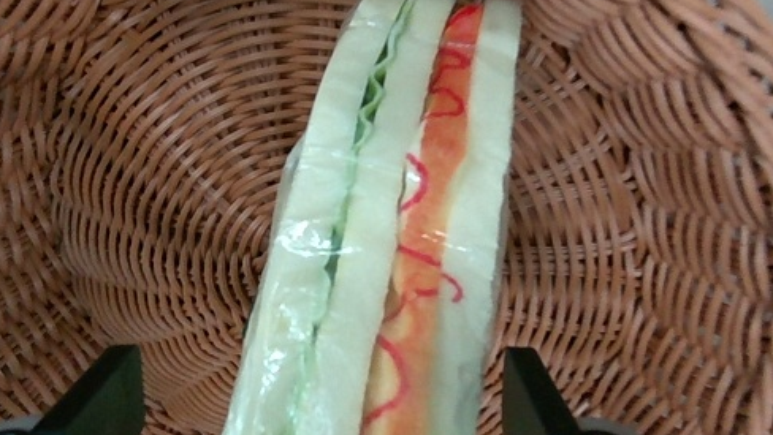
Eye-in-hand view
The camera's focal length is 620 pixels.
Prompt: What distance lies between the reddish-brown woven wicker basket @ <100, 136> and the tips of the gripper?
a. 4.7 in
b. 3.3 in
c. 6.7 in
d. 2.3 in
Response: a

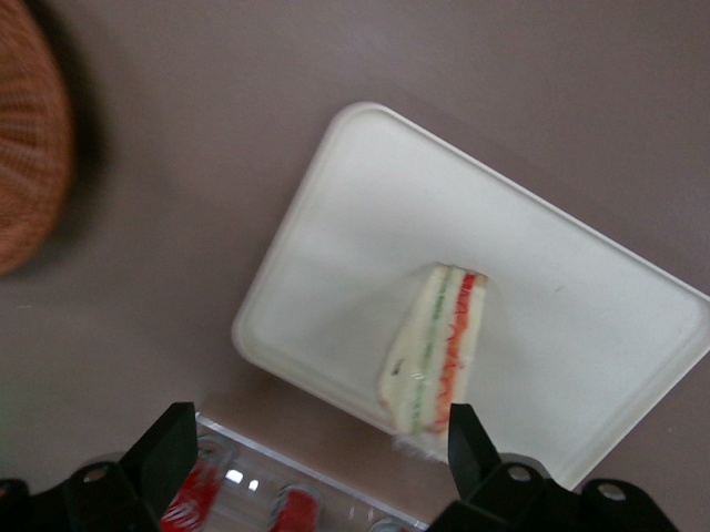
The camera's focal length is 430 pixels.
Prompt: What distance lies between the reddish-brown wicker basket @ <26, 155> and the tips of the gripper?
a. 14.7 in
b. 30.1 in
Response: a

